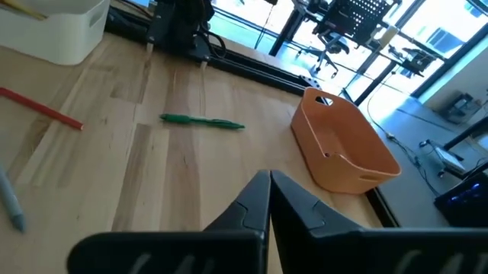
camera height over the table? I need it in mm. It's 257 millimeters up.
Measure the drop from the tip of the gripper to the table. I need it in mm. The tips are 182 millimeters up.
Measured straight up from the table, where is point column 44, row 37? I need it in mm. It's 38 millimeters up.
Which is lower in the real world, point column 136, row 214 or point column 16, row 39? Point column 136, row 214 is lower.
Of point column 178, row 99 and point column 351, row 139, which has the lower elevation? It's point column 178, row 99.
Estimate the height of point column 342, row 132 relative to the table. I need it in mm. It's 20 millimeters up.
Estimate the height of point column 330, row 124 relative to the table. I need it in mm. Its height is 16 millimeters.
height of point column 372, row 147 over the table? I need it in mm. It's 56 millimeters up.
